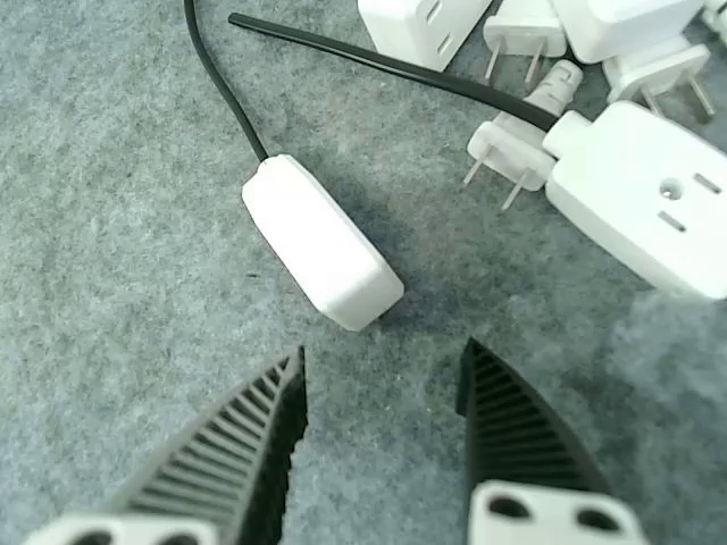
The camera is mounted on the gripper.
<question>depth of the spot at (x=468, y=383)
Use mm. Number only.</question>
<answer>113</answer>
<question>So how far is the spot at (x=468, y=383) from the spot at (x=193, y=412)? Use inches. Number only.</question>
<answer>3.7</answer>
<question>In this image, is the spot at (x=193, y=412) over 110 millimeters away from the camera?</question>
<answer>yes</answer>
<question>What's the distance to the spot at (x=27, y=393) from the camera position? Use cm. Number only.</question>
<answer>18.3</answer>
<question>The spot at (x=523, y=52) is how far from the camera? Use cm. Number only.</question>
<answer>15.9</answer>
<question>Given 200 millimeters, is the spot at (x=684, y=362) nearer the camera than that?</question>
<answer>yes</answer>
